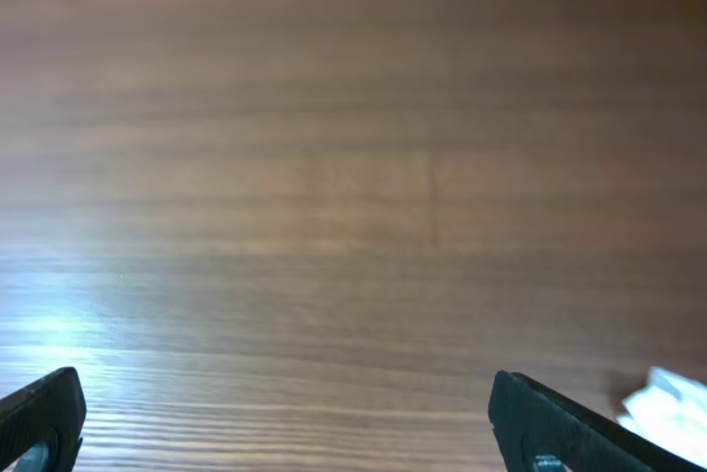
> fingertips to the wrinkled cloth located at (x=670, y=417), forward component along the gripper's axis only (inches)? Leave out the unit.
5.0
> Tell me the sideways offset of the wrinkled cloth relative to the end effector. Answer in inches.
right by 9.4
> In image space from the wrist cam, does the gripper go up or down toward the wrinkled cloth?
down
